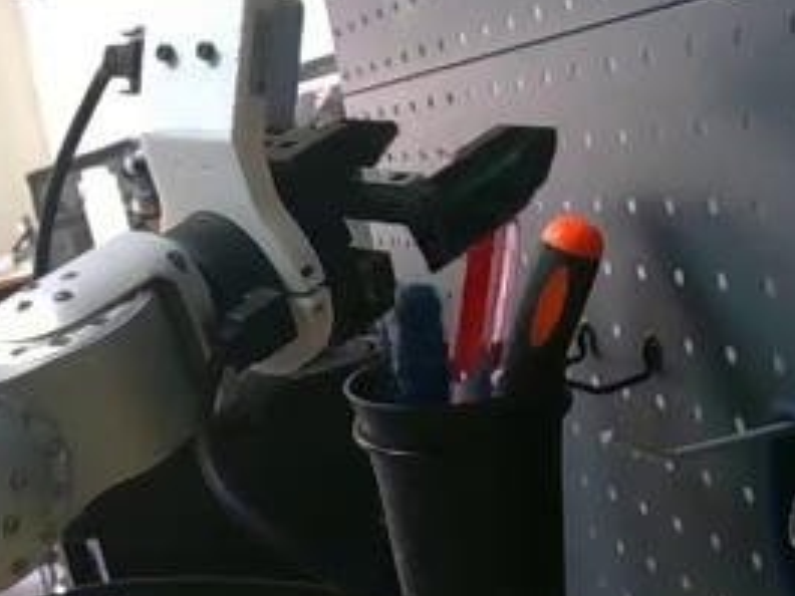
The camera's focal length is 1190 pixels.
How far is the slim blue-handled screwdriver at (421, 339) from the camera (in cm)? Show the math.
True size ≈ 4.1 cm
Opposite edges: (421, 284), (421, 404)
Size in pixels = 404 - 284 = 120 px
Depth = focal length · true size / size in pixels = 1190 · 4.1 / 120 = 40.7 cm
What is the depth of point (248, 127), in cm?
33.6
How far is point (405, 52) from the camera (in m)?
0.582
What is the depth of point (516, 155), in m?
0.405
